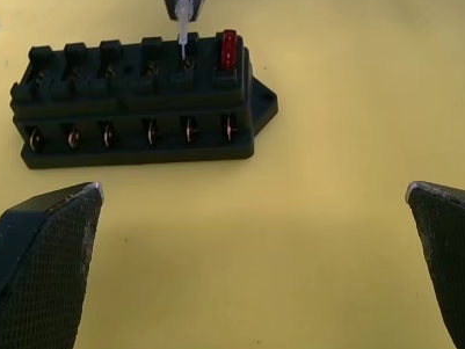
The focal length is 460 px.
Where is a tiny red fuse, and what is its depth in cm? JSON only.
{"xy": [229, 55], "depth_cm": 16.0}
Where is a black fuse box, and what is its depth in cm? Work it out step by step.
Location: (115, 103)
Edge pixels: (13, 113), (270, 91)
Apparent span = √((270 - 13)² + (113 - 91)²) = 258 px
True span ≈ 9.8 cm
Distance from the camera = focal length × true span / apparent span = 460 × 9.8 / 258 = 17.5 cm
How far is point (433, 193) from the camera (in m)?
0.090
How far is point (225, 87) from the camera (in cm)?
15.6
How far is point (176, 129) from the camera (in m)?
0.167
